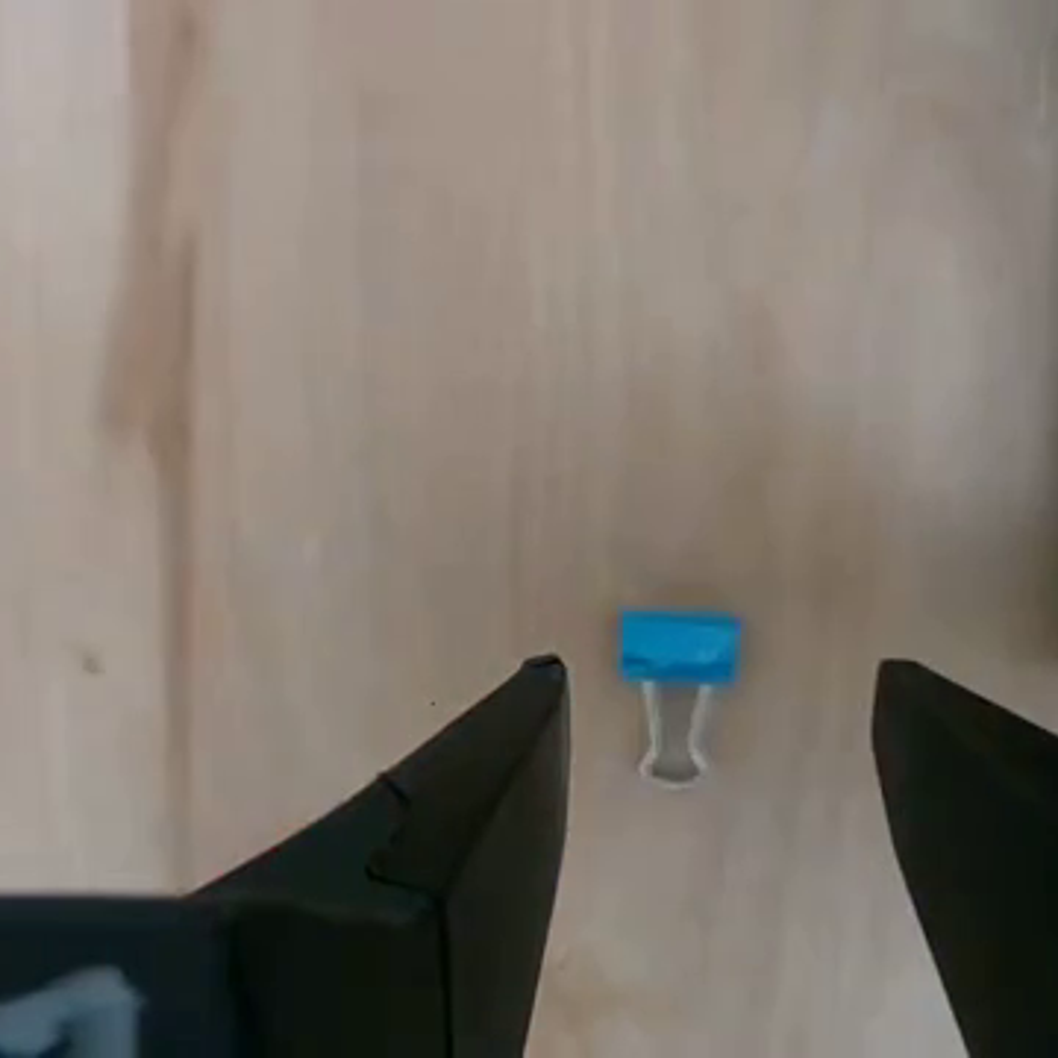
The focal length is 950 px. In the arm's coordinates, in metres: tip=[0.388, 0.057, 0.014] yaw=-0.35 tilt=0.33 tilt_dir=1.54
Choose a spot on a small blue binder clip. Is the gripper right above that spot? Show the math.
Small blue binder clip: at (677, 653)
Spot straight below the gripper: (720, 668)
Error right in the picture ≈ -0.006 m
Error up in the picture ≈ 0.002 m
Picture right, in the arm's axes = (cos(yaw), sin(yaw)) = (cos(-0.35), sin(-0.35)) = (0.939, -0.343)
Picture up, in the arm's axes = (-sin(yaw), cos(yaw)) = (0.343, 0.939)
Move = error right · picture right + error up · picture up = -0.006 · (0.939, -0.343) + 0.002 · (0.343, 0.939) = (-0.005, 0.004) m
Target = tip + move = (0.388, 0.057) + (-0.005, 0.004) = (0.383, 0.061) m
Length of the move = √((-0.005)² + 0.004²) = 0.006 m
Lined up (within 0.02 m)? 0.006 < 0.02, so yes
